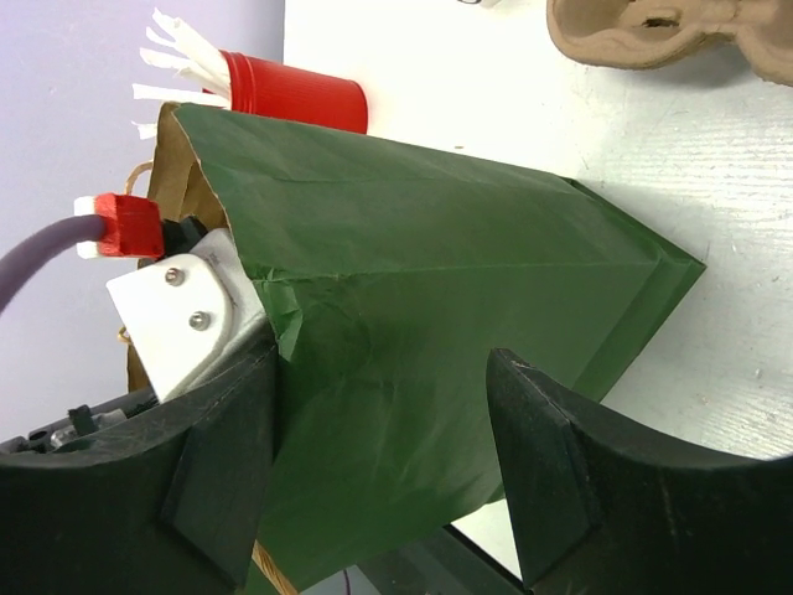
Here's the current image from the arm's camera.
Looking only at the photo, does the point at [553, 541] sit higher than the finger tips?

no

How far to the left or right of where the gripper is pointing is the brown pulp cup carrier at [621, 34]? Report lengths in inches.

right by 4.9 in

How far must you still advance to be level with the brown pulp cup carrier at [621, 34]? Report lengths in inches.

7.5 in

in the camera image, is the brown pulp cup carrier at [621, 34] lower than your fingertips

no

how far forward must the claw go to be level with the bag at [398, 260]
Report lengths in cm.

2.6 cm

